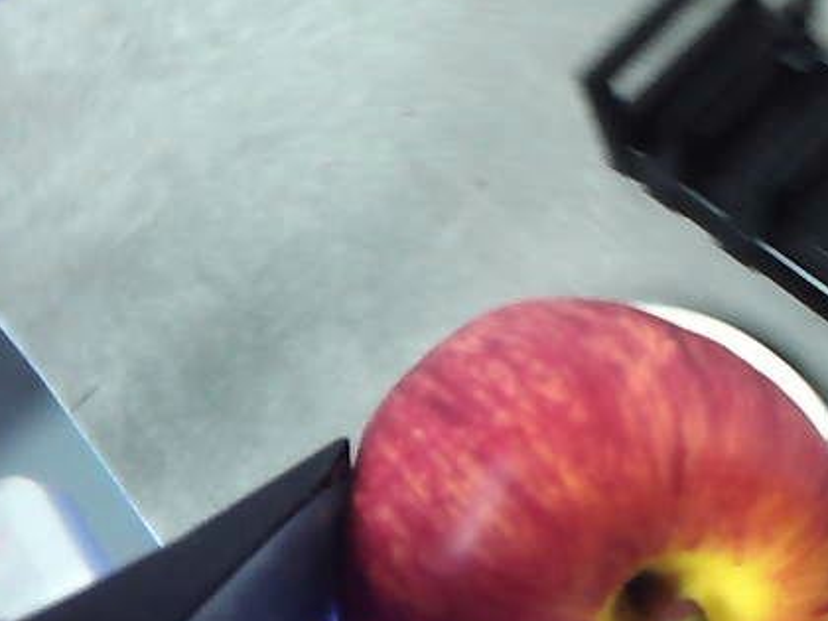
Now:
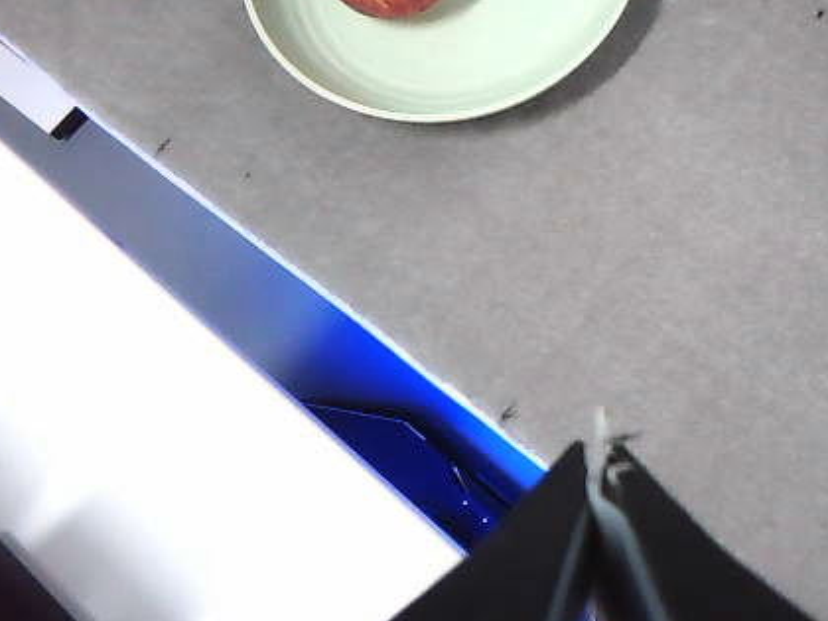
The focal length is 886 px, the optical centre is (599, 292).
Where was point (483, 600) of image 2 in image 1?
on the gripper
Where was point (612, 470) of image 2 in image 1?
on the gripper
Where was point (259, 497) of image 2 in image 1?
out of view
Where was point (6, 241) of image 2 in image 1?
out of view
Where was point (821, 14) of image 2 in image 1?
out of view
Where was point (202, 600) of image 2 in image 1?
out of view
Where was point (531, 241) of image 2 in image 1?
out of view
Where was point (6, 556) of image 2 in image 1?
out of view
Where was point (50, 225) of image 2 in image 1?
out of view
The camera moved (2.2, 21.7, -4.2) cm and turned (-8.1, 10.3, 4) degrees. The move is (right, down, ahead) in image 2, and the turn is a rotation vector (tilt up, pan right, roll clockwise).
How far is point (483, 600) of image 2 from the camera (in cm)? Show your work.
Match in image 1: it moves with the camera, so can't triangulate
Depth ≈ 8.4 cm
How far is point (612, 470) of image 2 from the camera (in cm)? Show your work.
Match in image 1: it moves with the camera, so can't triangulate
Depth ≈ 11.7 cm
